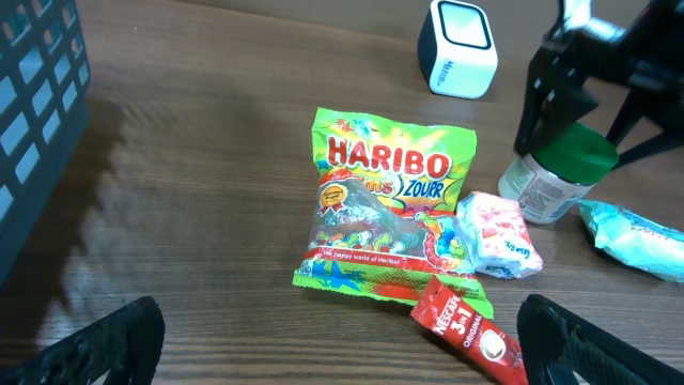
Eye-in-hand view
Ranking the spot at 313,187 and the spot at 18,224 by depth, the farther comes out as the spot at 313,187.
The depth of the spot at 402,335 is 9 inches.
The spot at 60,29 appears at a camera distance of 9 inches.
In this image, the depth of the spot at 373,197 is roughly 11 inches.
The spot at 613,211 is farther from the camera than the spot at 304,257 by 3 inches.
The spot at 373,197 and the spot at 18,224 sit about 9 inches from each other.
